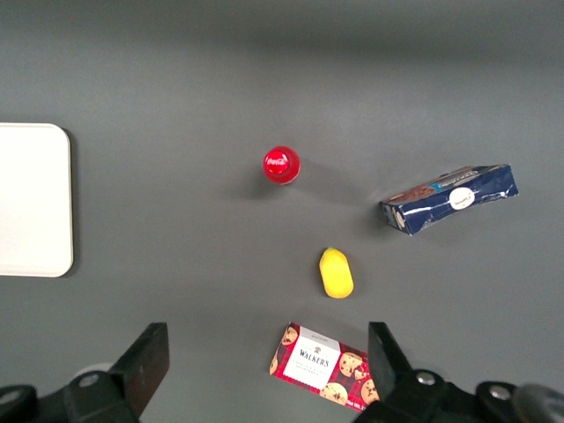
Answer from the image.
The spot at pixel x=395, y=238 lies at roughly 571 mm from the camera.
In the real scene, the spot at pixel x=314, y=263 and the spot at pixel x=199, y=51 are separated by 402 mm, point to point.
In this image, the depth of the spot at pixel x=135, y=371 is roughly 109 mm.
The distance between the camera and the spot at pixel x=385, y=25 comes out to 543 mm.
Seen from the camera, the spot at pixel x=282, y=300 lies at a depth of 588 mm.
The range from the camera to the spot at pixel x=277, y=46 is 553 mm.
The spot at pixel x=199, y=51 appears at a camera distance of 558 mm.
